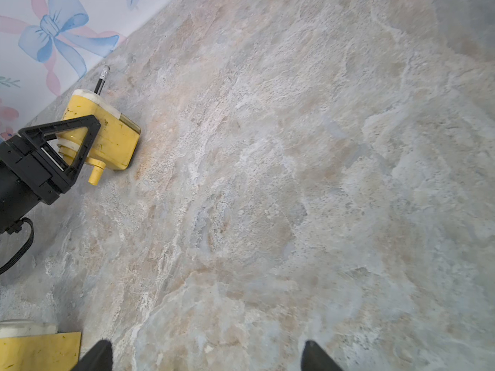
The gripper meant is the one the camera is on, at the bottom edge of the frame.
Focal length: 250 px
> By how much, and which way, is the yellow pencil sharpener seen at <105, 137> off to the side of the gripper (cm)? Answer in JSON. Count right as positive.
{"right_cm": -13.2}
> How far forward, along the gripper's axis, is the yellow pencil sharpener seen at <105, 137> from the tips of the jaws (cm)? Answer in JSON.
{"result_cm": 24.8}
